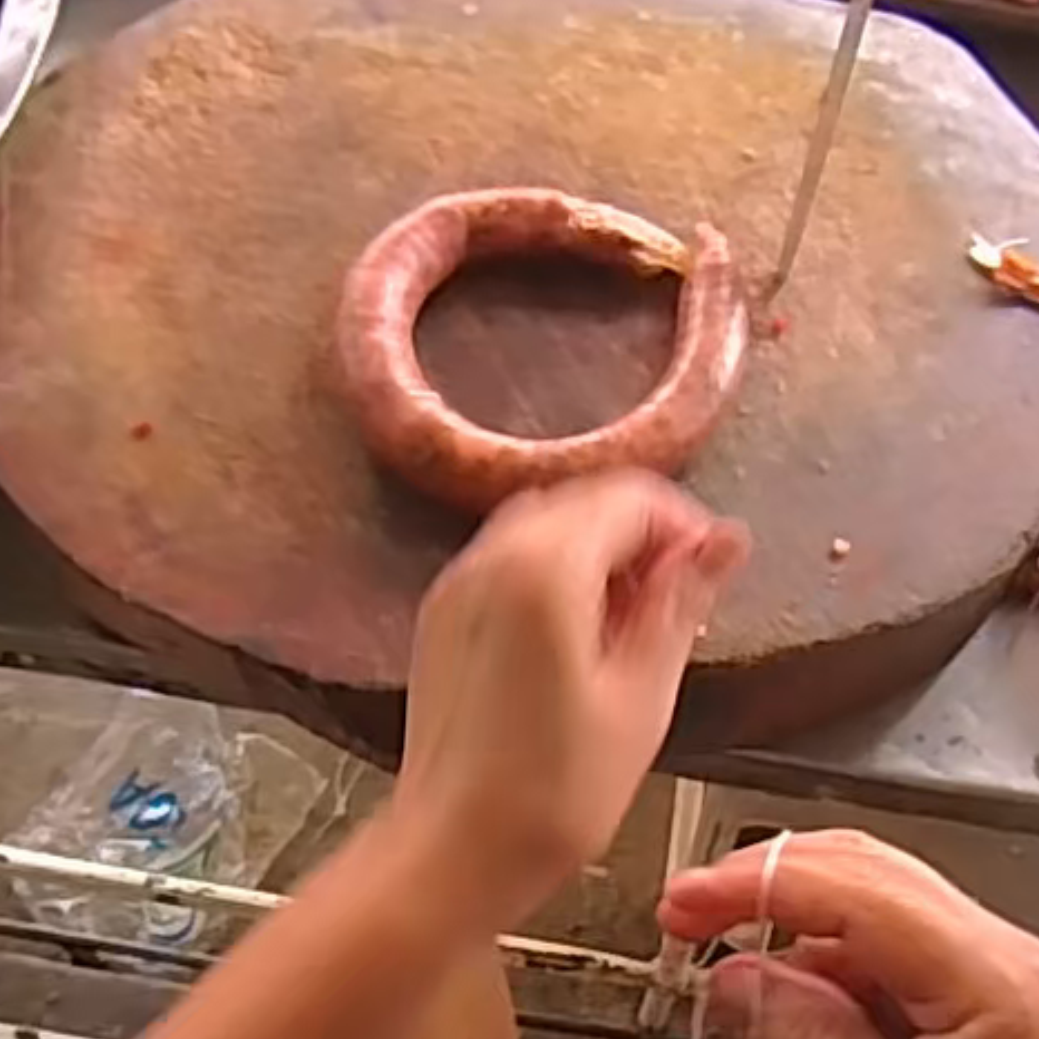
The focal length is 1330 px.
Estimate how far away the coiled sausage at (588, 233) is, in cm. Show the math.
Opposite edges: (334, 346), (749, 346)
Physical size ≈ 15.5 cm
Apparent size = 749 − 334 = 415 px
Depth = focal length × physical size / apparent size = 1330 × 15.5 / 415 = 49.7 cm
